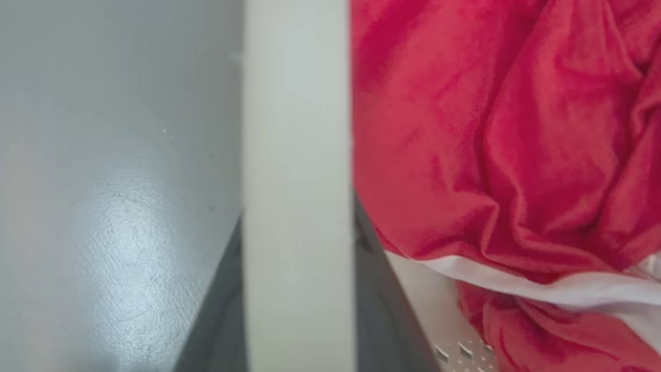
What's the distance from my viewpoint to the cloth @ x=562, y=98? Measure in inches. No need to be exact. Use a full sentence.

From the lens, the cloth @ x=562, y=98 is about 7 inches away.

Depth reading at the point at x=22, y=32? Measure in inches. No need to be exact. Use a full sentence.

The picture puts the point at x=22, y=32 at a depth of 7 inches.

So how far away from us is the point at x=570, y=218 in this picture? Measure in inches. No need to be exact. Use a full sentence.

The picture puts the point at x=570, y=218 at a depth of 7 inches.

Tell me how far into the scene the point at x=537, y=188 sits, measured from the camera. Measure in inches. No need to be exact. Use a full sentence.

The range from the camera to the point at x=537, y=188 is 7 inches.

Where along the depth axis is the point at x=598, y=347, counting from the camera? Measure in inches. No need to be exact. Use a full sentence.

Looking through the camera, the point at x=598, y=347 is about 6 inches away.

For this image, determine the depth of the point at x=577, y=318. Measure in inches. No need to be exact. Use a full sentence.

The camera sees the point at x=577, y=318 at a depth of 7 inches.

